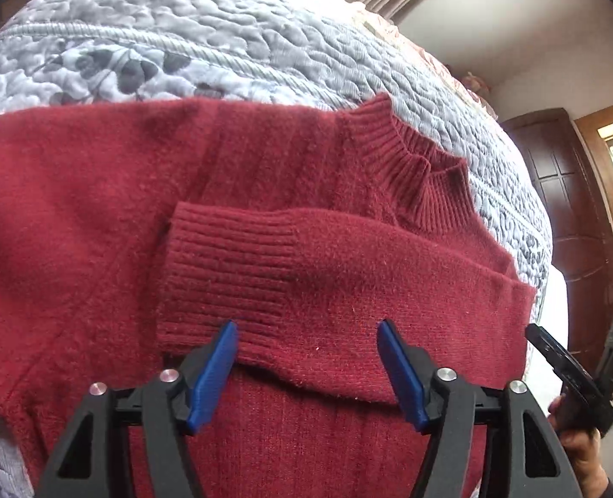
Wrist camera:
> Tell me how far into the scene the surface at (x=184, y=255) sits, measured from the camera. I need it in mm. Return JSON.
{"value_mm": 106}
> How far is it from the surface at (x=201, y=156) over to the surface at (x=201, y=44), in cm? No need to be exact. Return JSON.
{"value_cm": 11}
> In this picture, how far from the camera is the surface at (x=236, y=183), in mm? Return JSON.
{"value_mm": 135}
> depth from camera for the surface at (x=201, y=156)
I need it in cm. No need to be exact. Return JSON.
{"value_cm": 12}
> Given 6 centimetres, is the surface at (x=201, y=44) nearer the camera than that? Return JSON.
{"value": false}
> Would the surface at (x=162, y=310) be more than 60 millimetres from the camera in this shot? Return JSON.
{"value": true}
